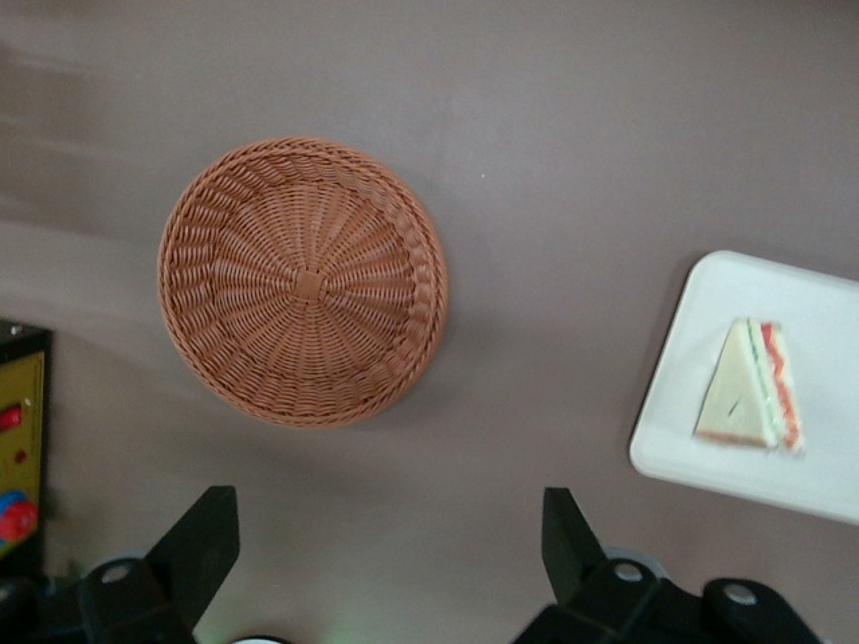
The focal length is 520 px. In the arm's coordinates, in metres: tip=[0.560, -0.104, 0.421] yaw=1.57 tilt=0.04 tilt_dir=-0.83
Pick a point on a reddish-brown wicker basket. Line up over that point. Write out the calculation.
Reddish-brown wicker basket: pixel (302, 282)
Going straight down, the gripper lands at: (429, 311)
Error right in the picture ≈ -0.138 m
Error up in the picture ≈ 0.026 m
Picture right, in the arm's axes = (cos(yaw), sin(yaw)) = (cos(1.57), sin(1.57)) = (0.001, 1.000)
Picture up, in the arm's axes = (-sin(yaw), cos(yaw)) = (-1.000, 0.001)
Move = error right * picture right + error up * picture up = -0.138 * (0.001, 1.000) + 0.026 * (-1.000, 0.001) = (-0.026, -0.138) m
Goal = tip + move = (0.560, -0.104) + (-0.026, -0.138) = (0.534, -0.242) m
Length of the move = sqrt((-0.026)^2 + (-0.138)^2) = 0.140 m
Lined up before the move (within 0.02 m)? 0.140 >= 0.02, so no
